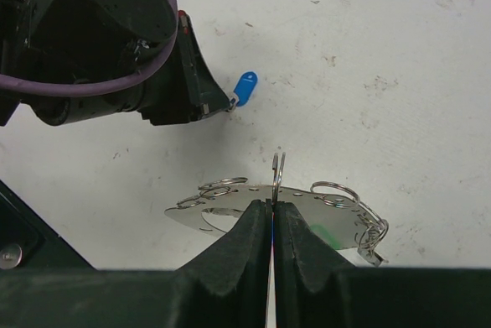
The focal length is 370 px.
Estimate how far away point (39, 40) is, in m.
0.20
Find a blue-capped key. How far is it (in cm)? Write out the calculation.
Position in the image: (245, 86)
Endpoints: (236, 105), (252, 72)
Size in the image = √((252 - 236)² + (105 - 72)²) = 37 px
Actual size ≈ 4.7 cm
Distance from the camera = focal length × actual size / size in the image = 370 × 4.7 / 37 = 47.0 cm
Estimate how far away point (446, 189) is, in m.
0.36
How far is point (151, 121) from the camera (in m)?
0.36
